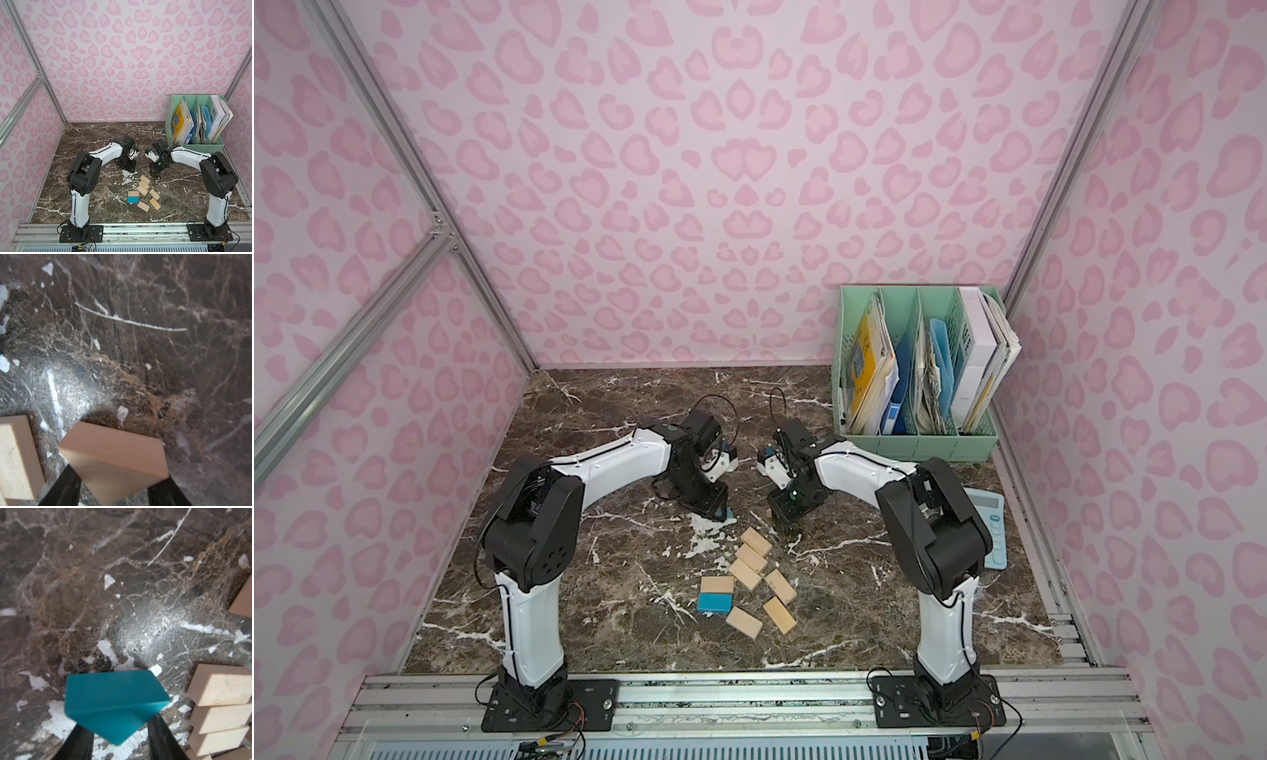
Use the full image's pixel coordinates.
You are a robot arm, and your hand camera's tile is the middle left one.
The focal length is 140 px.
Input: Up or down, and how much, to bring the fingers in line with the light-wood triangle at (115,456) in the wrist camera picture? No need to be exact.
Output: Up by 23 mm.
